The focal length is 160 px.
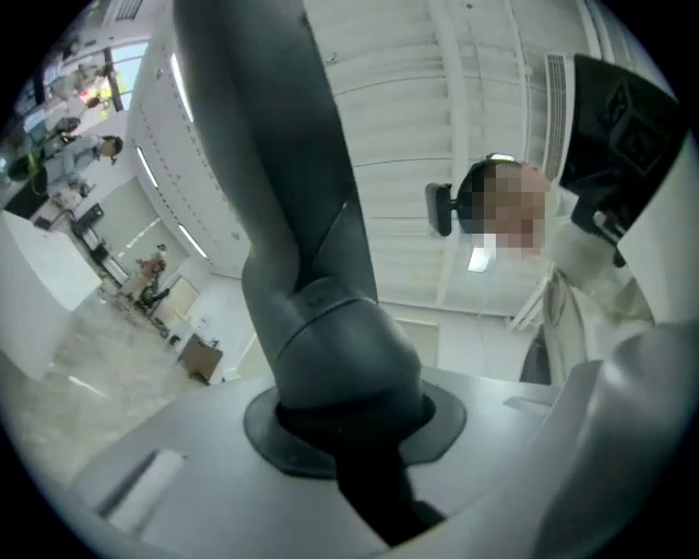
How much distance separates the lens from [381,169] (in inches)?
56.76

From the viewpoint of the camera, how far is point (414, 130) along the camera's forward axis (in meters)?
1.077

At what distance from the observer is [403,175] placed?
1405 millimetres

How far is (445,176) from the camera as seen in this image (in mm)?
1258

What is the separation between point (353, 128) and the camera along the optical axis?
122.9cm

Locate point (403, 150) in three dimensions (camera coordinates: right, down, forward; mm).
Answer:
(501, -1156, 1236)

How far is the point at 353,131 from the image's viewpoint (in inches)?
49.39

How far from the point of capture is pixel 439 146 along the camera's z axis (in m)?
1.098

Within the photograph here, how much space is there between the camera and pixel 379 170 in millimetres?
1458

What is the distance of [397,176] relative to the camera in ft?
4.707

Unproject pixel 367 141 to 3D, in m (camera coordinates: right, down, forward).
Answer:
(0.181, -1.279, 1.285)
